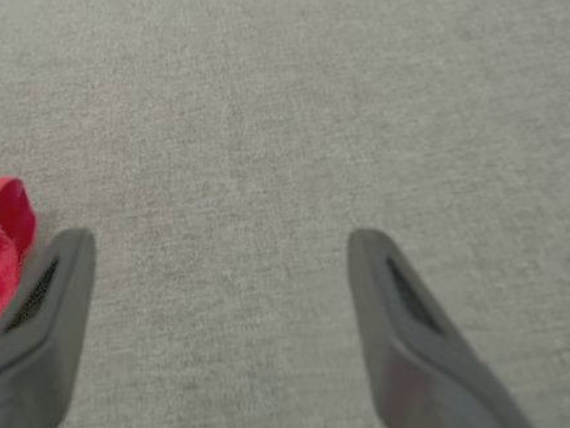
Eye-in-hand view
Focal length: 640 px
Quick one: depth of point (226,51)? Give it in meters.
About 0.256 m.
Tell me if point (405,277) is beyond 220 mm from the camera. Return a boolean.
False
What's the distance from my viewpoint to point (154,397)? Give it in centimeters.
About 15.9 cm.
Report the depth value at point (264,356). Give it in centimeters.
About 16.5 cm.
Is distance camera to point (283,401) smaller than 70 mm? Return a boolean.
False
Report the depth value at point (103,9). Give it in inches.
About 11.8 in.
